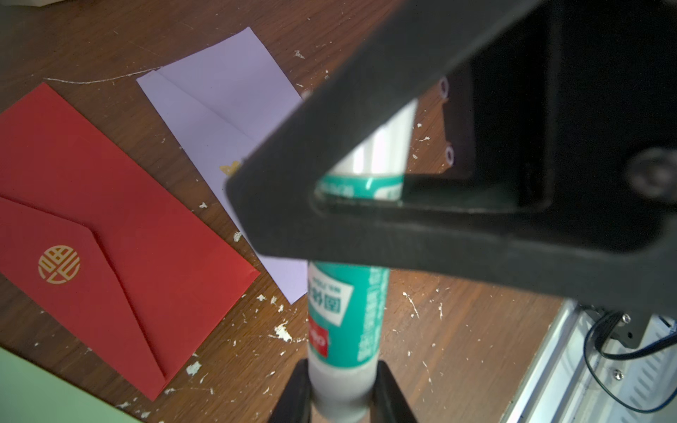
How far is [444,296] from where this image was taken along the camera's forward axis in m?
0.228

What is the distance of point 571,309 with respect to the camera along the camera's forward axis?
25.6cm

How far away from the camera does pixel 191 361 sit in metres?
0.176

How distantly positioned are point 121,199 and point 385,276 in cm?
21.7

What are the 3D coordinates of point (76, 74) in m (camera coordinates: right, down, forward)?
(-0.208, -0.115, 0.188)

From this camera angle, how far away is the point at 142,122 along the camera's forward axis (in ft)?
0.634

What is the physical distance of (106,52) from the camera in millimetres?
195

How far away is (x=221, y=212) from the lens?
0.196m

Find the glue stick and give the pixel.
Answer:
[347,310]

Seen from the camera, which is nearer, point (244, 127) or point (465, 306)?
point (244, 127)

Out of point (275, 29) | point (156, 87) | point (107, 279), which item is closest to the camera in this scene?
point (107, 279)

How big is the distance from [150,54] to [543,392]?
1.525ft

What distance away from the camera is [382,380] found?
8.0cm

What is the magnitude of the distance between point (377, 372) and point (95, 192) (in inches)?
9.06

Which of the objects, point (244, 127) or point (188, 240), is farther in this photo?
point (244, 127)

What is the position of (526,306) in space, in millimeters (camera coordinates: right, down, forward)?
(193, 74, 246)

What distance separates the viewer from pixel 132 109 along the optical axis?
0.193m

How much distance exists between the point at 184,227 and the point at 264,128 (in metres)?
0.102
